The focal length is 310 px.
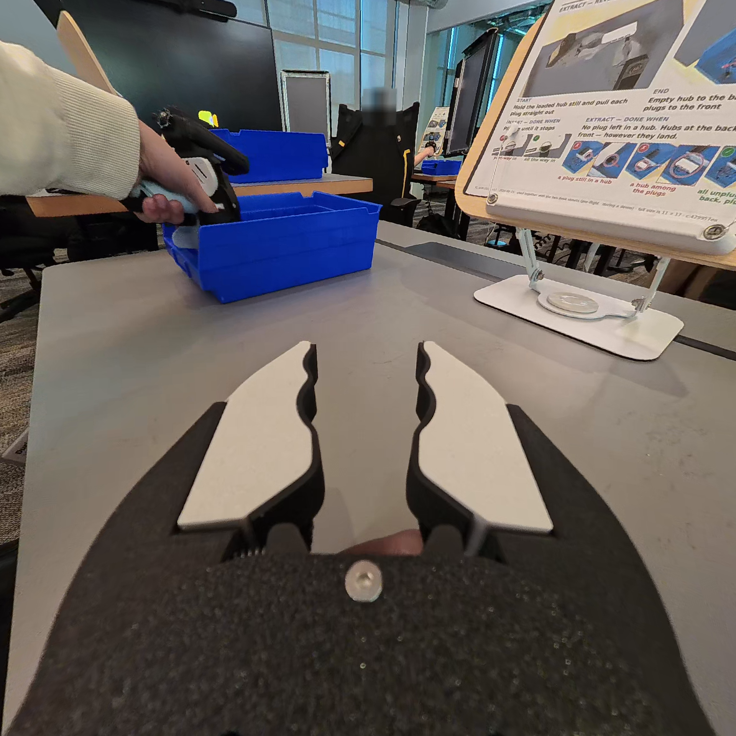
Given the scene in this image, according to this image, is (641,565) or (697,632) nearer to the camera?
(641,565)

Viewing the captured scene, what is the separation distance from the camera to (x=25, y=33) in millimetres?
2969

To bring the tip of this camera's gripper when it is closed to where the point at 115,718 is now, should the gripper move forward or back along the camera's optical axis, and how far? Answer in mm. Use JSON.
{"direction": "back", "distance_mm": 107}

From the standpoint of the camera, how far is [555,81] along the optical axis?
1.096 ft

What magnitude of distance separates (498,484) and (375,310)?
36.3 centimetres

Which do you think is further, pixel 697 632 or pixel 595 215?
pixel 595 215

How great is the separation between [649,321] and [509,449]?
0.46 m

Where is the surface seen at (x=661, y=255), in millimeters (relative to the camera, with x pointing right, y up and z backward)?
(261, 100, -275)

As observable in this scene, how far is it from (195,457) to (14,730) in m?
0.04

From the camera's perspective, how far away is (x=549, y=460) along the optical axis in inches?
2.93

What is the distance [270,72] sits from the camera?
3325 millimetres

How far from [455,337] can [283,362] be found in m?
0.29

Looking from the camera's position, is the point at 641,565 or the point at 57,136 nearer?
the point at 641,565

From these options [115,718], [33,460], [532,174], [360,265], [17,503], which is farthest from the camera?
[17,503]

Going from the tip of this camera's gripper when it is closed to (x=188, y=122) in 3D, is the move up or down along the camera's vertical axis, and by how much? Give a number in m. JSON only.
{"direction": "up", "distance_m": 0.294}

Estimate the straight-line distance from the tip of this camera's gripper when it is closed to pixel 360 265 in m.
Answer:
0.42

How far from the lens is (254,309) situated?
1.351ft

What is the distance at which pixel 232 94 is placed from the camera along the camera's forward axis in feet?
10.55

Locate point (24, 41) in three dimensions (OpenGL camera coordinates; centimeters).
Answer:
(-331.6, 315.0, -298.3)

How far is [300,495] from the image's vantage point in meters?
0.07

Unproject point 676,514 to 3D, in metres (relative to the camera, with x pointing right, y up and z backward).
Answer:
(0.190, -0.090, -0.190)

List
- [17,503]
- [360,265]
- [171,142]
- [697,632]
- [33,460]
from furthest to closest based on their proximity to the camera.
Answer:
[17,503], [360,265], [171,142], [33,460], [697,632]

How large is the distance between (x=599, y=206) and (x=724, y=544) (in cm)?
28.5

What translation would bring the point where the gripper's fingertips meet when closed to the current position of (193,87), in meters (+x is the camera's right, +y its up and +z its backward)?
(-1.701, 2.725, -2.872)

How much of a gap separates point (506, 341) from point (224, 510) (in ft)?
1.17

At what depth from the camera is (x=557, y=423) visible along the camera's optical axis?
25.2 centimetres

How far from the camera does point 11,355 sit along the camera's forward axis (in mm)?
1597
